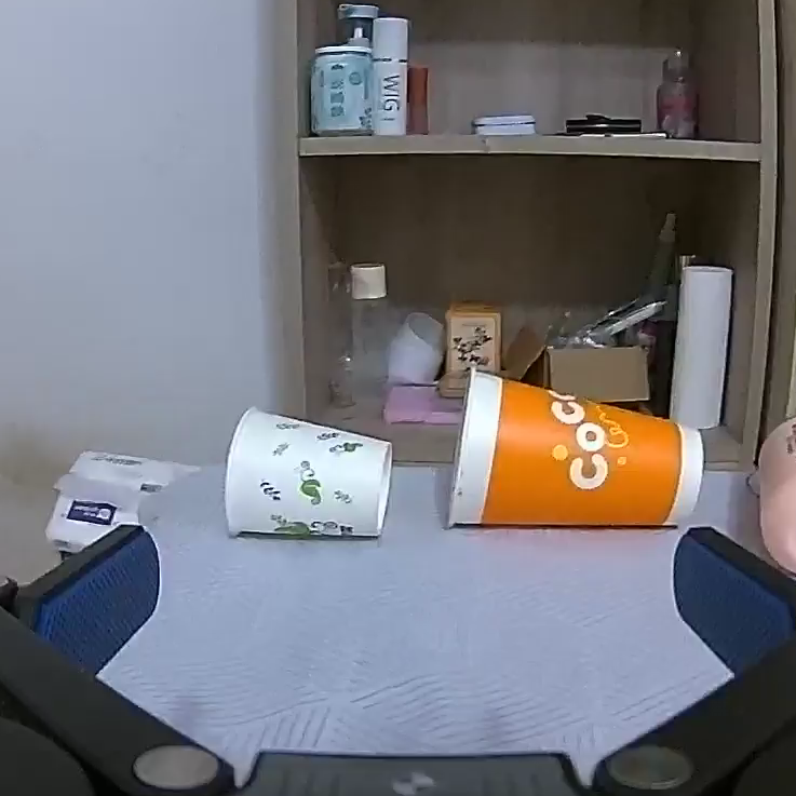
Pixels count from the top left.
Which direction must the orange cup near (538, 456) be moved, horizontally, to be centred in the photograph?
Left

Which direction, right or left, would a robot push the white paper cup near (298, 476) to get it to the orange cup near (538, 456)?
Right

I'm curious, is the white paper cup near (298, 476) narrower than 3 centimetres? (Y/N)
N

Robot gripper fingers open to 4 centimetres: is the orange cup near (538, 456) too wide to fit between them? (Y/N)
Y

